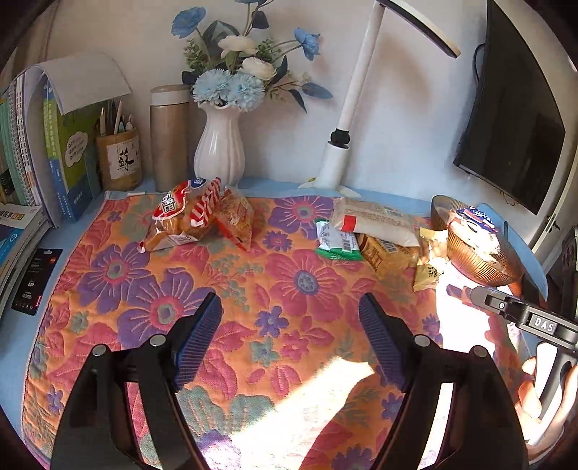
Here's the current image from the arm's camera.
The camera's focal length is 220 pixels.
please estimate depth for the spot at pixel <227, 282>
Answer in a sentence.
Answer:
The spot at pixel <227, 282> sits about 9.6 inches away.
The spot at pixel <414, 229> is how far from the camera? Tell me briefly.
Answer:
About 11.8 inches from the camera.
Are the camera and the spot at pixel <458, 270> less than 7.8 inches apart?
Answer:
no
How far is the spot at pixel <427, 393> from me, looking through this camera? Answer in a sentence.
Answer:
The spot at pixel <427, 393> sits about 1.7 inches away.
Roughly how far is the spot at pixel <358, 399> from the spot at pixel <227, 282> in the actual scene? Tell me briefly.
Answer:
Around 7.4 inches.
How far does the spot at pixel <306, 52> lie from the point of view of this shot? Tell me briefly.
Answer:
10.5 inches.
